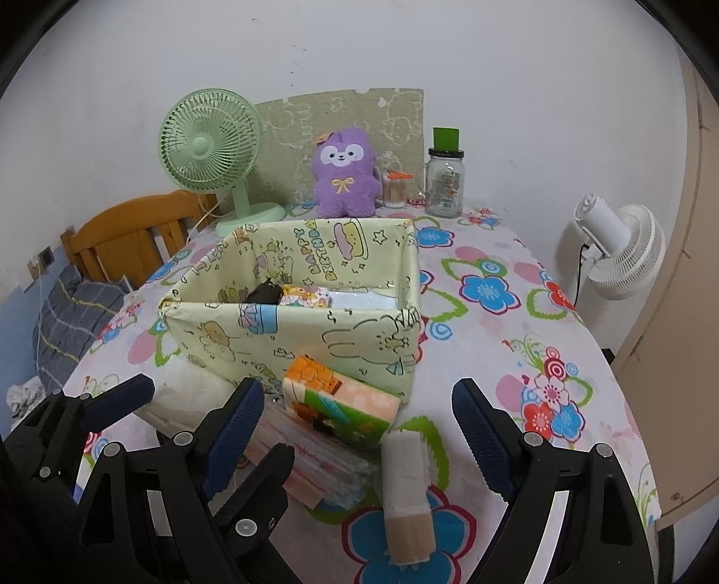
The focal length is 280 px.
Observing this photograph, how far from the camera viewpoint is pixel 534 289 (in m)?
0.329

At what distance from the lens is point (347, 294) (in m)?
0.318

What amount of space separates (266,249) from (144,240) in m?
0.783

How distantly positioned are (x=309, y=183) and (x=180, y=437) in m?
0.691

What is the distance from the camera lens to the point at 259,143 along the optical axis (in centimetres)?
43.1

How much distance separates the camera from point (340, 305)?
305 mm

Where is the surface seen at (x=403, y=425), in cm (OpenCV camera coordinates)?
(3.6, 9.3, 20.3)

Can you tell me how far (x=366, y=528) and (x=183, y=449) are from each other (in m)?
0.140

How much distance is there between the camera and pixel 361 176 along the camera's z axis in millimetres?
528

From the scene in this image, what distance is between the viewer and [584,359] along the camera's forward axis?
8.84 inches

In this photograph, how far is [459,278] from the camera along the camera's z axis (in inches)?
14.12

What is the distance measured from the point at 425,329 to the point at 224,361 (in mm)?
200

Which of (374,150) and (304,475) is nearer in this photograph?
(304,475)

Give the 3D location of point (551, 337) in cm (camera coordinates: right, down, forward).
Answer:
(22.0, 3.4, 25.7)

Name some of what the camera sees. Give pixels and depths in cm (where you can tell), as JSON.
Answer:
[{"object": "pale yellow cartoon-print fabric box", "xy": [292, 342], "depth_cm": 17.6}, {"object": "glass jar", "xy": [444, 184]}, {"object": "purple plush", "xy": [343, 171], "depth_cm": 52.1}, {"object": "orange-and-green tissue pack", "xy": [341, 400], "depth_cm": 16.1}, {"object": "cotton-swab tub", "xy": [395, 191], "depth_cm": 57.5}, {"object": "white bandage roll", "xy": [406, 485], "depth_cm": 15.0}]

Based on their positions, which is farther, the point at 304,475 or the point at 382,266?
the point at 382,266

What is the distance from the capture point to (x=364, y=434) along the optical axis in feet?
0.544

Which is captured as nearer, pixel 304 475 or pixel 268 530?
pixel 268 530
